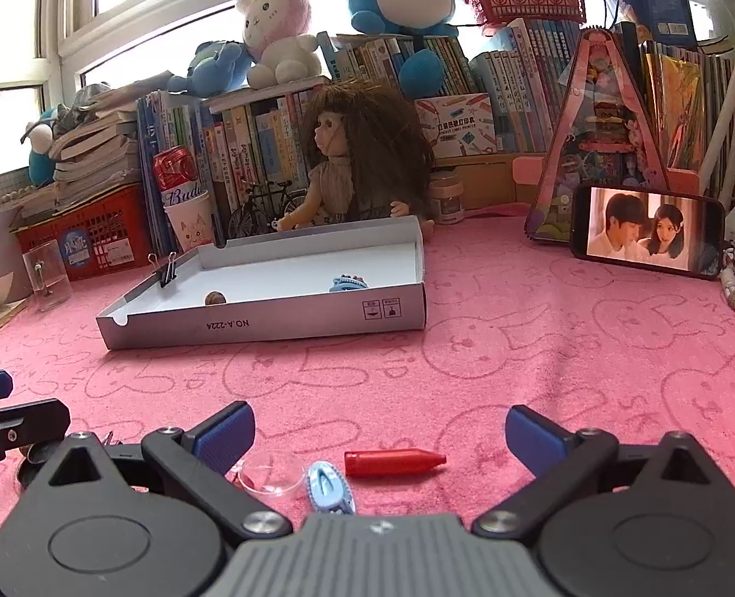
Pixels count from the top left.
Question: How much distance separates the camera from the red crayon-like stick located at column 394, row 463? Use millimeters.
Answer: about 167 mm

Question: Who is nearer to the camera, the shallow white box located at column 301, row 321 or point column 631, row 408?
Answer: point column 631, row 408

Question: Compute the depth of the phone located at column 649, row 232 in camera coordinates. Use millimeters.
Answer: about 325 mm

